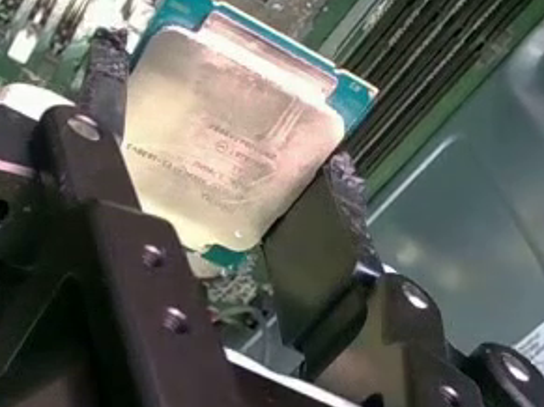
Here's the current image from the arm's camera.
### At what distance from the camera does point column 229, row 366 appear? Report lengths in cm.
Around 8 centimeters.

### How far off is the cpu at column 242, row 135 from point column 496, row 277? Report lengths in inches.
Around 5 inches.

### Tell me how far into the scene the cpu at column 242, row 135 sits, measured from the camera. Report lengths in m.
Around 0.14 meters.

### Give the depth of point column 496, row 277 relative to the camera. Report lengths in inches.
Around 9 inches.

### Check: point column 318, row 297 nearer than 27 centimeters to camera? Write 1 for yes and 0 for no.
1

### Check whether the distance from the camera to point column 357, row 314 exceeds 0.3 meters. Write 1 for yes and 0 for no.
0

